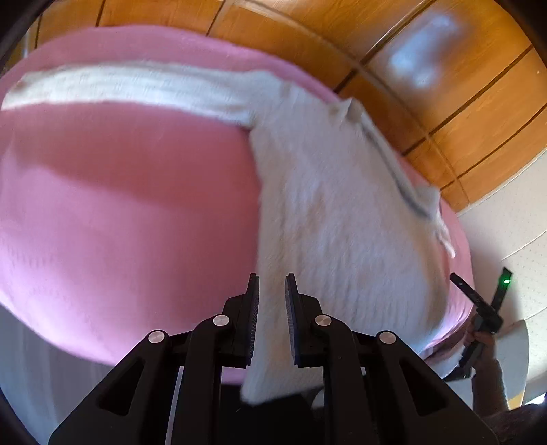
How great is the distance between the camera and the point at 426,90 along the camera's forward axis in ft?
1.317

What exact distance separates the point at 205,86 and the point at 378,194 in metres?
0.305

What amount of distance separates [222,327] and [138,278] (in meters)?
0.080

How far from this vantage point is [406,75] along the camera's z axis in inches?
15.14

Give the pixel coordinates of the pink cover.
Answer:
[120,205]

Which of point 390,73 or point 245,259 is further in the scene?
point 390,73

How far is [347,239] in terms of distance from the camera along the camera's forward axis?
22.4 centimetres

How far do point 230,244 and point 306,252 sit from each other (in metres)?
0.069

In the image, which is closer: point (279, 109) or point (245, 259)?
point (245, 259)

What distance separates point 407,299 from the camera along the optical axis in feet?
0.799

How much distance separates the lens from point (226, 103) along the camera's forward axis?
229 mm

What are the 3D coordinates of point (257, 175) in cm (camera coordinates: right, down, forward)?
(-1.6, -5.1, 20.3)

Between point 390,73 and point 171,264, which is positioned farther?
point 390,73

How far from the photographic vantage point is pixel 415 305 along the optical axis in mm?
250

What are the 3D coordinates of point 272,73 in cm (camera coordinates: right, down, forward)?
(-0.4, -30.0, 33.3)

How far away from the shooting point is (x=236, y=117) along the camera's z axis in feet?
0.738

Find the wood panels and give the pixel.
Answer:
(461, 103)

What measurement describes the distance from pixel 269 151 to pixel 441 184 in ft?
3.061

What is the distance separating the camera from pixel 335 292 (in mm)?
186

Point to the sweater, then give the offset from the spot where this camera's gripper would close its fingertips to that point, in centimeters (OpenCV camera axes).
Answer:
(342, 223), offset (7.7, -4.0, 10.1)
